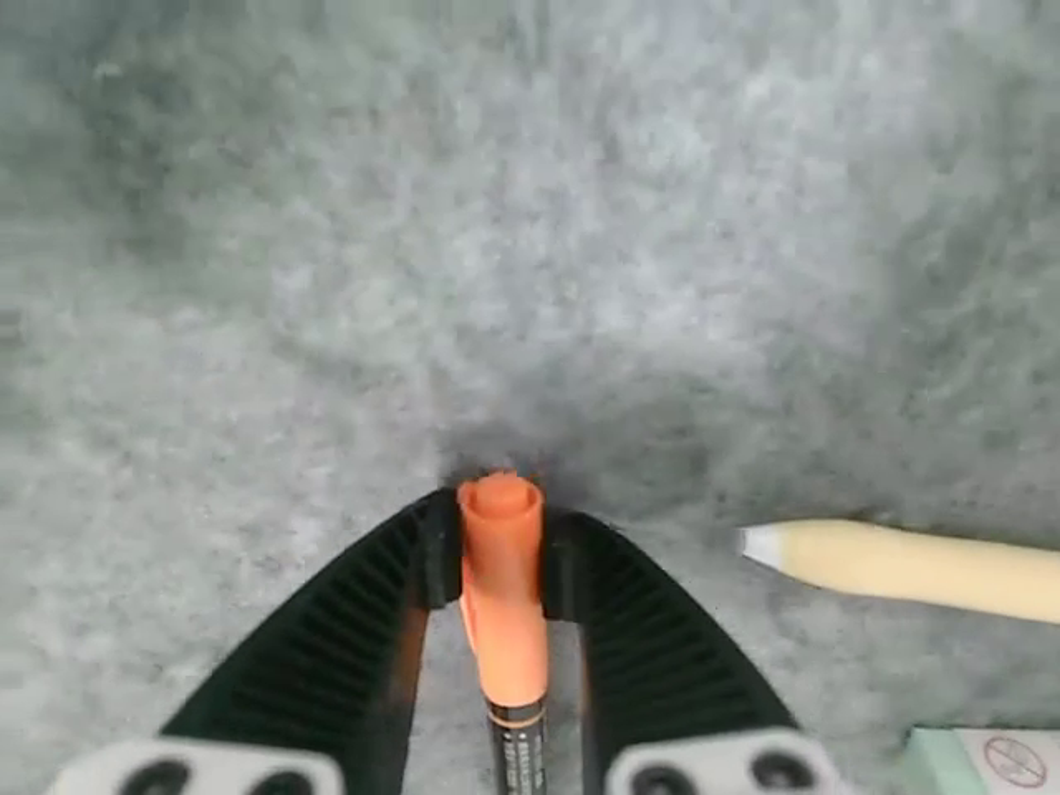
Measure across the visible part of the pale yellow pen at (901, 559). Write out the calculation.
Actual size ≈ 1.1 cm
Endpoints: (896, 599), (906, 530)
Size in the image = √((906 - 896)² + (599 - 530)²) = 70 px
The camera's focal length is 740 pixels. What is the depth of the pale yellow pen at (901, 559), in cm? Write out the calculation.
Depth = focal length × actual size / size in the image = 740 × 1.1 / 70 = 11.6 cm
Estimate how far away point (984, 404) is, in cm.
11.1
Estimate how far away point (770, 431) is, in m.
0.114
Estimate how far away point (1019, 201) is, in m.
0.097
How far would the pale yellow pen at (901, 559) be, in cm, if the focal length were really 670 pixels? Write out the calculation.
Depth = focal length × actual size / size in the image = 670 × 1.1 / 70 = 10.5 cm
